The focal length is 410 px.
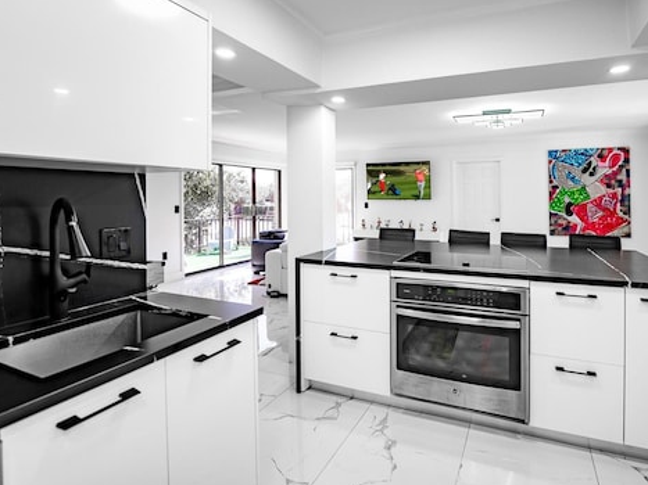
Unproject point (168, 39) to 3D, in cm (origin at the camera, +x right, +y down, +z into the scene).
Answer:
(-57, -75, 153)

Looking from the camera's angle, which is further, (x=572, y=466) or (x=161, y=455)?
(x=572, y=466)

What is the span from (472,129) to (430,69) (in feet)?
13.4

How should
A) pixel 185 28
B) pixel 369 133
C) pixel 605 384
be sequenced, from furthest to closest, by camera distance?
pixel 369 133 → pixel 605 384 → pixel 185 28

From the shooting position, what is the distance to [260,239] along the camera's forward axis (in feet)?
25.5

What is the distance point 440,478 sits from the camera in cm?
197

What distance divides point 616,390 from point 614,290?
0.49 m

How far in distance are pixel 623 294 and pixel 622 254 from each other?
43.4 inches

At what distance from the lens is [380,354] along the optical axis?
2.56m

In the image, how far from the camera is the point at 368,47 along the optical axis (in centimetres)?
281

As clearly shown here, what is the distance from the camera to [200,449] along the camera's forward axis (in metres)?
1.39

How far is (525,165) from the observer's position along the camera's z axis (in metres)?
6.84

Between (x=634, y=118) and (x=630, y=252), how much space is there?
11.9ft

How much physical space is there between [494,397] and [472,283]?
63cm

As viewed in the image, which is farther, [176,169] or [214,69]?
[214,69]

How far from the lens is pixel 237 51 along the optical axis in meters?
2.32

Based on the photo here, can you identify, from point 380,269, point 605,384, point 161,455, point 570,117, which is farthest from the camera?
point 570,117

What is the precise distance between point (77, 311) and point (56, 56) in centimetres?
92

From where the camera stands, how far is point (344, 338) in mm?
2683

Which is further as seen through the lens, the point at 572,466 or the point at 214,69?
the point at 214,69

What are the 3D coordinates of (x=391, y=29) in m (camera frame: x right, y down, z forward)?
(0.46, -1.43, 2.70)

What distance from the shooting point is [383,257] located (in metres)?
2.79

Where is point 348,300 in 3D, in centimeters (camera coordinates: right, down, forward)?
(17, 36, 265)
